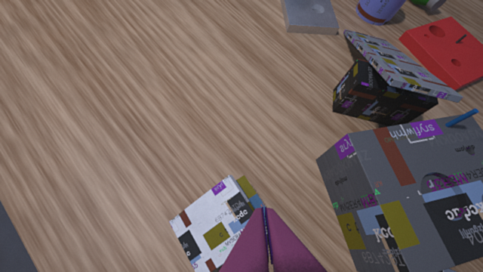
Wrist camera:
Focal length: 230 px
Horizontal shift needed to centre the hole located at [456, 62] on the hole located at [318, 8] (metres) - 0.247 meters
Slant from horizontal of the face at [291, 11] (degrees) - 1 deg
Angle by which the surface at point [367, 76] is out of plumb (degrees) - 90 deg
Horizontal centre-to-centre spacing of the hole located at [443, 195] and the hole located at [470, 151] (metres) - 0.068 meters
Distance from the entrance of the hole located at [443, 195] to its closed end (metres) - 0.008 meters
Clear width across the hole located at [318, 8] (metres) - 0.024 meters
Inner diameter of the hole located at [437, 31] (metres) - 0.030 meters
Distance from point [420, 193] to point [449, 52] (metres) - 0.330 meters
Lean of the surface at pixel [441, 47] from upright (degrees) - 90 deg
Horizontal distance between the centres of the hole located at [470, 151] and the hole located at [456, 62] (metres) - 0.230 meters
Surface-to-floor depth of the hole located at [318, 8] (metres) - 0.010 meters
